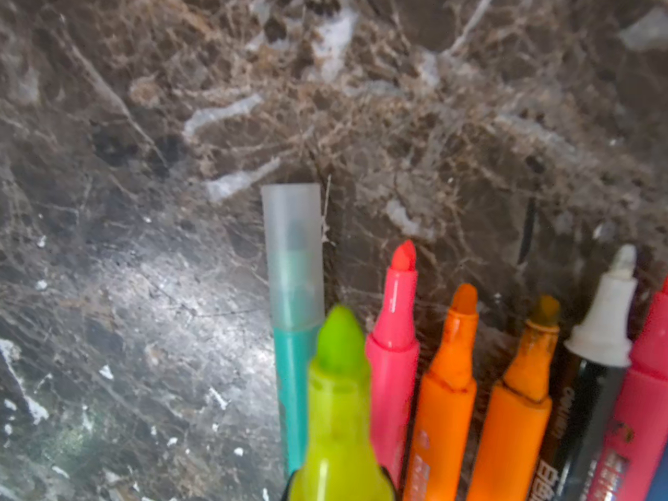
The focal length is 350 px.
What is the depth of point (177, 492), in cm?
13.0
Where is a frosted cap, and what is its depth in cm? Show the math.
Pixel: (294, 232)
Opposite edges: (267, 258), (322, 255)
Apparent size = √((322 − 267)² + (258 − 255)²) = 55 px
Real size ≈ 1.4 cm
Distance from the camera = focal length × real size ÷ apparent size = 350 × 1.4 ÷ 55 = 8.9 cm
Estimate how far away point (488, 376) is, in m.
0.106
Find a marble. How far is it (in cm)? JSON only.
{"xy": [71, 121], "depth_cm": 10.0}
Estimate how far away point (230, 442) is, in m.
0.122
